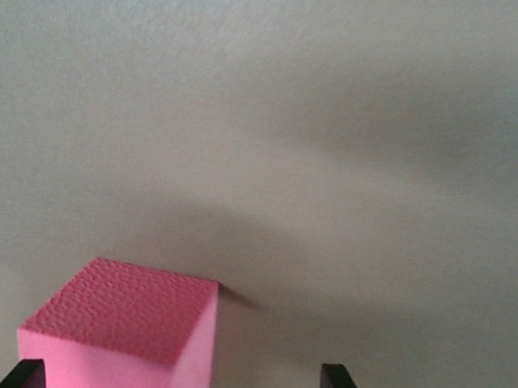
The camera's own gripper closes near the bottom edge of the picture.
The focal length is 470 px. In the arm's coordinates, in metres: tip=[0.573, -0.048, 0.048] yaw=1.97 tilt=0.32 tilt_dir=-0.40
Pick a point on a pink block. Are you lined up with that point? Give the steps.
Pink block: pixel (121, 338)
Going straight down, the gripper lands at: (184, 384)
Gap right in the picture ≈ -0.023 m
Gap up in the picture ≈ 0.015 m
Picture right, in the arm's axes = (cos(yaw), sin(yaw)) = (cos(1.97), sin(1.97)) = (-0.389, 0.921)
Picture up, in the arm's axes = (-sin(yaw), cos(yaw)) = (-0.921, -0.389)
Move = gap right · picture right + gap up · picture up = -0.023 · (-0.389, 0.921) + 0.015 · (-0.921, -0.389) = (-0.005, -0.027) m
New position = tip + move = (0.573, -0.048) + (-0.005, -0.027) = (0.568, -0.075) m
Length of the move = √((-0.005)² + (-0.027)²) = 0.027 m
Lined up (within 0.02 m)? 0.027 ≥ 0.02, so no
